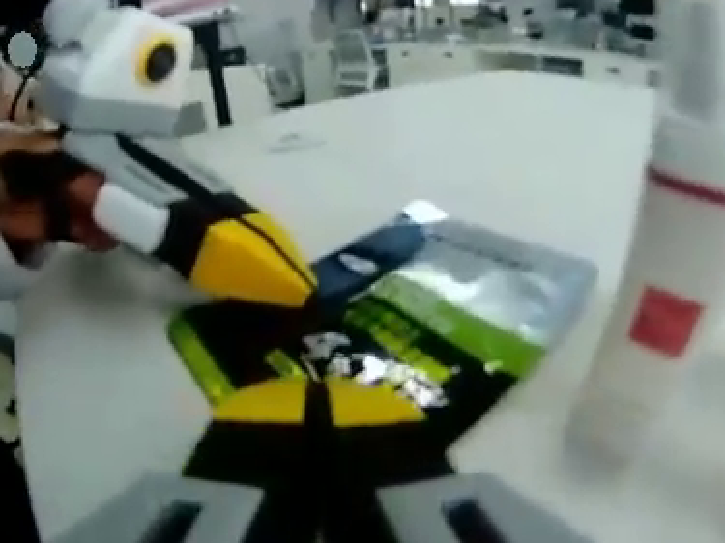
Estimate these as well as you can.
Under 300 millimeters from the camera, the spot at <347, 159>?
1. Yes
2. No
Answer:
2.
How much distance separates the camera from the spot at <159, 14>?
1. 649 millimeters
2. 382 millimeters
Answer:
1.
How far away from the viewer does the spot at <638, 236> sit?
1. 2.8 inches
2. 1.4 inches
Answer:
1.
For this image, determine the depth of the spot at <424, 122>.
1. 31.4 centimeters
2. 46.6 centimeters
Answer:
2.
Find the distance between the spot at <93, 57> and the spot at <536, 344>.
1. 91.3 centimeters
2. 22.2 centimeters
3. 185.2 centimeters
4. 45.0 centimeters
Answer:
2.
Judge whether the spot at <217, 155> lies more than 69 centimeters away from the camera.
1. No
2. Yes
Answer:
1.
